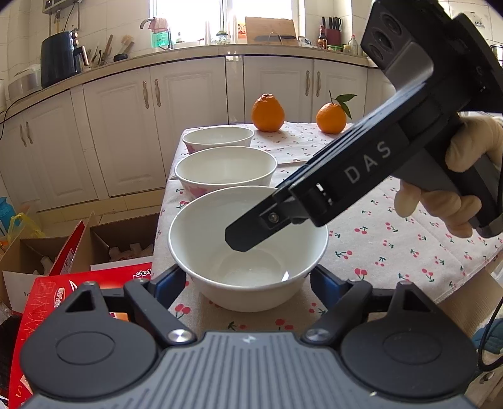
How wide is the orange seen at column 268, row 114, for grasping purposes? Answer in centimetres. Tell me briefly.
Answer:
8.8 cm, roughly.
Figure out whether the orange seen at column 268, row 114 or the cherry-print cloth is nearer the camera. Tell me briefly.
Answer:
Should be the cherry-print cloth.
